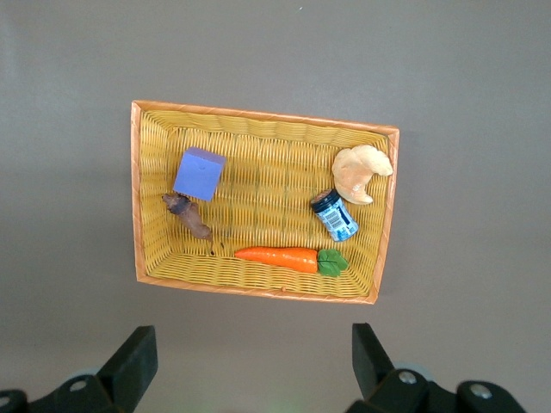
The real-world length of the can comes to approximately 8.3 centimeters.
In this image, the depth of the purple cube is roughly 49.1 centimeters.
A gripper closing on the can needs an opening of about 4.2 centimeters.
